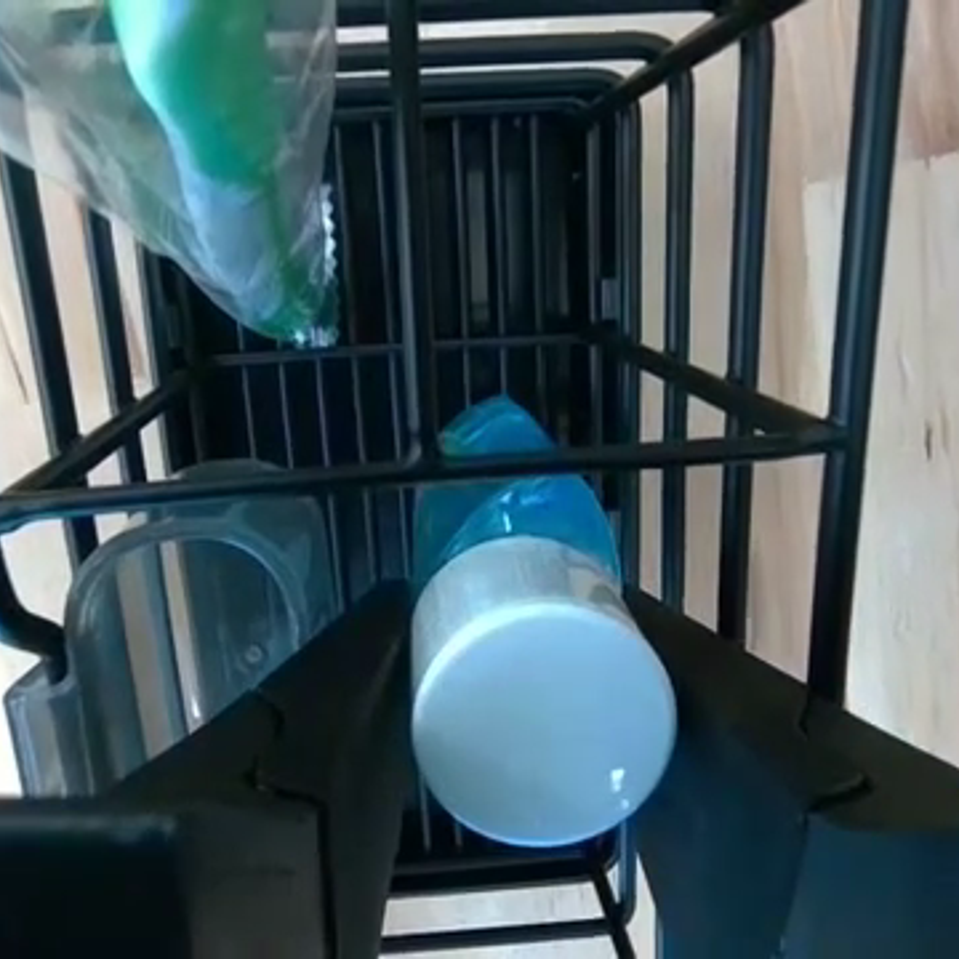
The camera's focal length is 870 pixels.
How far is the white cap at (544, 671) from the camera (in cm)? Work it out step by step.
Physical span ≈ 2.9 cm
Endpoints: (544, 539), (544, 845)
Apparent span = 845 - 539 = 306 px
Depth = focal length × physical span / apparent span = 870 × 2.9 / 306 = 8.2 cm
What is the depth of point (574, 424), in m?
0.168
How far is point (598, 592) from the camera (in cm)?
8.0
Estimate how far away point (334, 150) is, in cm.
15.5
